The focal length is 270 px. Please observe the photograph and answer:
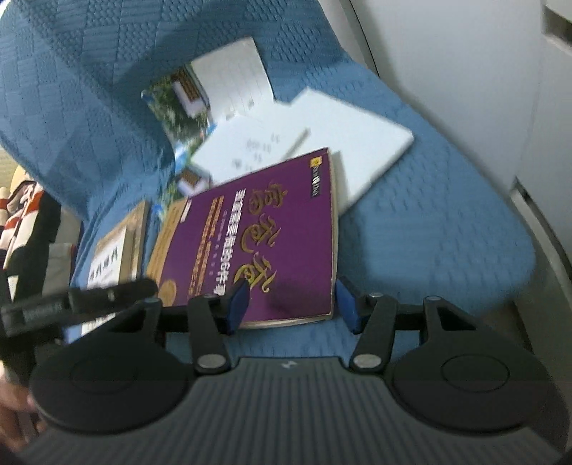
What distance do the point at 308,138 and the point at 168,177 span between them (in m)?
0.235

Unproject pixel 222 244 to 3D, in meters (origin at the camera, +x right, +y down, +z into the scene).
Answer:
(-0.053, 0.013, 0.197)

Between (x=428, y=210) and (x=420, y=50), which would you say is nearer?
(x=428, y=210)

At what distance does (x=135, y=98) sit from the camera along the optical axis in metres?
0.321

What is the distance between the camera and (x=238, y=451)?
0.033m

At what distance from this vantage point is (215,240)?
0.204 metres

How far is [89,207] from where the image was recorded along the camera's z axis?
0.490 meters

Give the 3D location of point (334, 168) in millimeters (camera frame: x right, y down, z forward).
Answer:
(34, -48, 209)

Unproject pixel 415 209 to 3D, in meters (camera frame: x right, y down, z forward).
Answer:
(0.083, -0.013, 0.166)

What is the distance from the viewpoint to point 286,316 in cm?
15.1

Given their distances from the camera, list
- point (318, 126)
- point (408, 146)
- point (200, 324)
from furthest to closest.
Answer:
point (318, 126)
point (408, 146)
point (200, 324)

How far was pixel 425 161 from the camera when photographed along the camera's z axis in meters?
0.179

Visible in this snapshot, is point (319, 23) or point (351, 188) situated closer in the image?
point (351, 188)

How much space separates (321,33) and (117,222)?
0.450 meters

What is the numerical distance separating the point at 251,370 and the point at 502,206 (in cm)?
17.7

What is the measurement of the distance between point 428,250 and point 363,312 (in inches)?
3.32

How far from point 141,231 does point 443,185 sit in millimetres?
350

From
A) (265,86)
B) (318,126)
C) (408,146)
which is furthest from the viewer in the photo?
(265,86)

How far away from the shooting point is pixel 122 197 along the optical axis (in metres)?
0.442

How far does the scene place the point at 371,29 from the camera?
1.033 feet

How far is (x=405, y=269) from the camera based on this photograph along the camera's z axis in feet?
0.486

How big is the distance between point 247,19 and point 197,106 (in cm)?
15.4
